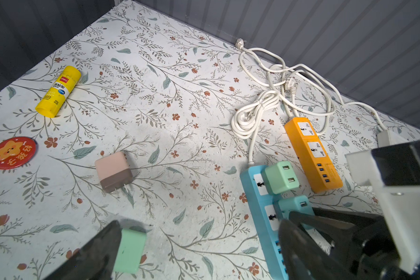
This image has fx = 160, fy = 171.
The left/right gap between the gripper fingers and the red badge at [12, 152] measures 26.7 cm to the left.
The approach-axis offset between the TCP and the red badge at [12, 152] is 13.7 cm.
